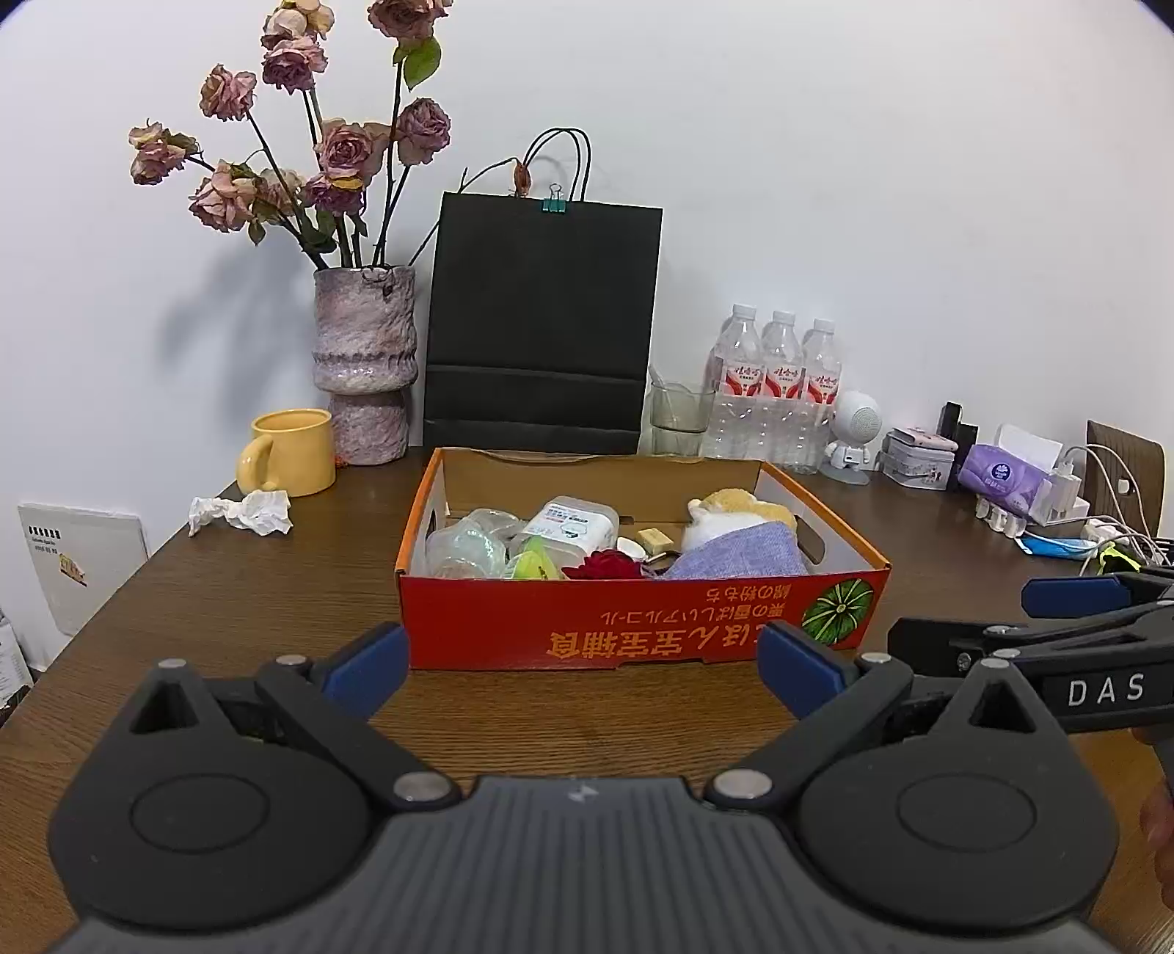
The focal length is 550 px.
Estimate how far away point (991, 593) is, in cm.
44.9
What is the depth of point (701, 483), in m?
0.537
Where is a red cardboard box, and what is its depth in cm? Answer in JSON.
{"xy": [462, 624], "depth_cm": 30.2}
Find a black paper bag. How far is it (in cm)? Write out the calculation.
Position in the image: (540, 326)
Edge pixels: (430, 317), (649, 336)
Size in the image = √((649 − 430)² + (336 − 317)²) = 220 px
Physical size ≈ 24.5 cm
Depth = focal length × physical size / size in the image = 550 × 24.5 / 220 = 61.2 cm
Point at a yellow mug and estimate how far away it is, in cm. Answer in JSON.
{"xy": [287, 455], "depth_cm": 50.6}
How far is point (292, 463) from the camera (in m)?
0.511
